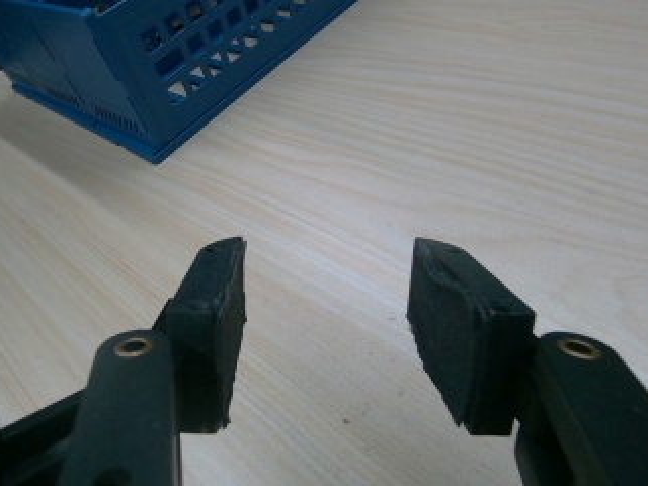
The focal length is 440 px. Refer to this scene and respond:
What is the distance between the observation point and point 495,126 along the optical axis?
243 mm

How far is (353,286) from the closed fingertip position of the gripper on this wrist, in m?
0.08

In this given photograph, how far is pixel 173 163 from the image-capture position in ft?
0.90

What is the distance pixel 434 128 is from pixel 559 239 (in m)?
0.09

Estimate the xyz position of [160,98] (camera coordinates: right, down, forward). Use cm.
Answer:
(-9.9, -8.8, 26.0)

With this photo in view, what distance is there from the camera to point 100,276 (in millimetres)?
222

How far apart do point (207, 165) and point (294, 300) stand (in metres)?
0.12

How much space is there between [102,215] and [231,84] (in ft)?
0.41

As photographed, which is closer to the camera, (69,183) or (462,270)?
(462,270)

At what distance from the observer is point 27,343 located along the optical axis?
20.2cm

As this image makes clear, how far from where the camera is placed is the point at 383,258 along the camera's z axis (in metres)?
0.20

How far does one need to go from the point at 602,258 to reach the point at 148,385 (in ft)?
0.60

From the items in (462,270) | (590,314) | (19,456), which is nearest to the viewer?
(19,456)

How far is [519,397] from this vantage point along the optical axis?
0.246ft

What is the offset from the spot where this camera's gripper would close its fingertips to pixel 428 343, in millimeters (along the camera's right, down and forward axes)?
(22, 14, -21)

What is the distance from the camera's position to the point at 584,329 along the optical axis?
166 millimetres

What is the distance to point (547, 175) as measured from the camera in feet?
0.70

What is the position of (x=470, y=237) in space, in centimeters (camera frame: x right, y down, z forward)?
(6.4, -0.2, 20.0)

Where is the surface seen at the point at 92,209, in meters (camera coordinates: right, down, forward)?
(-0.142, -0.020, 0.258)

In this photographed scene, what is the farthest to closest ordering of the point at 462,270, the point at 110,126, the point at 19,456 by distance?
the point at 110,126
the point at 462,270
the point at 19,456

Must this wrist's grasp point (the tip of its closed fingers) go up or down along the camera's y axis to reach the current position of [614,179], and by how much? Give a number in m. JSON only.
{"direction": "up", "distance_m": 0.035}

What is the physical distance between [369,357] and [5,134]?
1.163 feet

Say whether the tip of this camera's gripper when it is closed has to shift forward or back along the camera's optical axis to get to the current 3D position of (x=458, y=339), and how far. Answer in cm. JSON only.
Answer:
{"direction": "back", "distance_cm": 3.4}

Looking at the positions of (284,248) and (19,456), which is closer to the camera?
(19,456)

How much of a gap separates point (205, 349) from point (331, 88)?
256 millimetres

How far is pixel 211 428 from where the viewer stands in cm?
7.5

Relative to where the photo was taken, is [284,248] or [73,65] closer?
[284,248]
